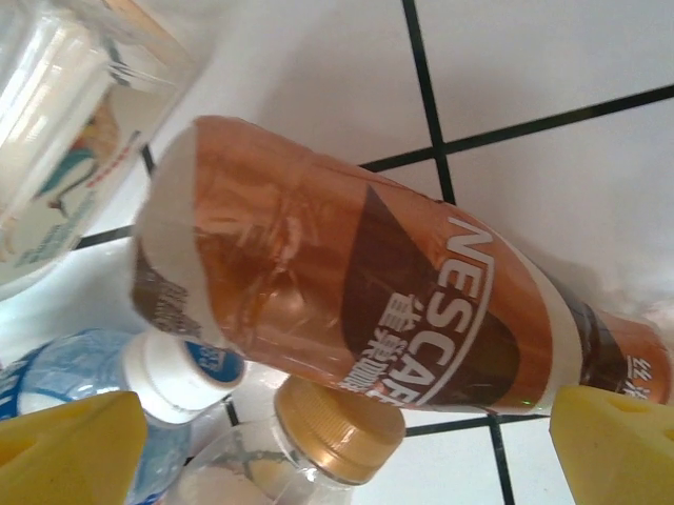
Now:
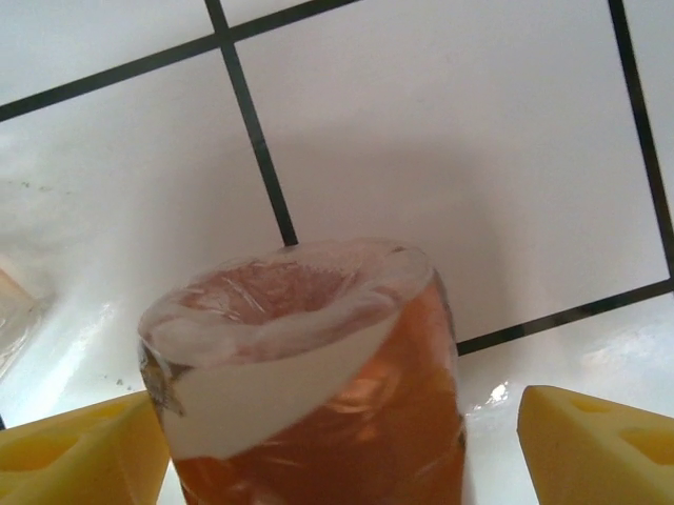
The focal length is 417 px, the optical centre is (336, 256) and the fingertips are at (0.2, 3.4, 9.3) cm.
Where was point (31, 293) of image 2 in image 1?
[189, 52]
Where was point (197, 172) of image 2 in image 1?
out of view
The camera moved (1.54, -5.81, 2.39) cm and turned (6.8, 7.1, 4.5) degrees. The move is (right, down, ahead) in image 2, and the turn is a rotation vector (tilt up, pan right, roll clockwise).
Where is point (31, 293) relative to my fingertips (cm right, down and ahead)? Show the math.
Same point in image 1: (189, 52)
Lens distortion: small
Without the rotation = (189, 52) rotated by (-6.8, -7.1, -4.5) degrees = (123, 115)
Shift in y = 115 - 293 = -178 px
Pixels from centre = 115 - 256 = -141 px
Depth = (focal length * move down - pixels from centre * move ahead) / shift = (417 * (-5.81) - (-141) * 2.39) / (-178) = (-2422.77 - (-336.99)) / (-178) = -2085.78 / (-178) = 11.7 cm
Right of the camera = (x - centre x) * depth / focal length = (31 - 336) * 11.7 / 417 = -8.6 cm
Down from the camera = (y - centre y) * depth / focal length = (293 - 256) * 11.7 / 417 = 1.0 cm
Offset = (right, down, depth) - fingertips = (-8.6, 1.0, 11.7) - (0.2, 3.4, 9.3) = (-8.8, -2.4, 2.4) cm
Is that point where the fingertips would close? no
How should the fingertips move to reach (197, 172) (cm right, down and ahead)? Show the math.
Same point in image 1: out of view, so can't triangulate
Estimated depth ~ 11.3 cm
Right of the camera = (x - centre x) * depth / focal length = (197 - 336) * 11.3 / 417 = -3.8 cm
Down from the camera = (y - centre y) * depth / focal length = (172 - 256) * 11.3 / 417 = -2.3 cm
Offset = (right, down, depth) - fingertips = (-3.8, -2.3, 11.3) - (0.2, 3.4, 9.3) = (-4.0, -5.7, 2.0) cm
Is that point where the fingertips would close? no
